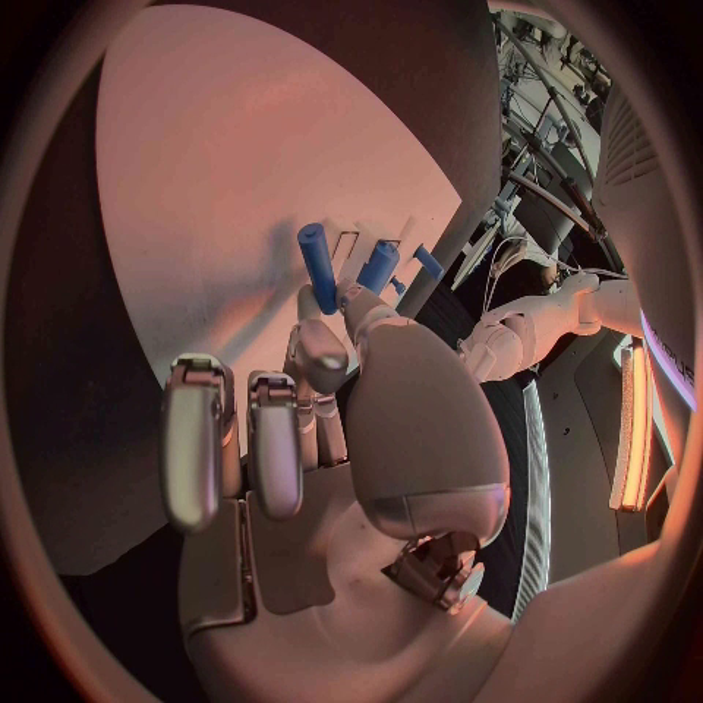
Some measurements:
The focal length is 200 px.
Is pixel [489, 189] more distant from the camera than 0.2m? Yes
Can you tell me whether pixel [475, 258] or pixel [255, 261] is closer to the camera? Of the two, pixel [475, 258] and pixel [255, 261], the one nearest the camera is pixel [255, 261].
Locate the board and estimate the distance from the camera (metres). [220, 177], 0.055m
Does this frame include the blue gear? No
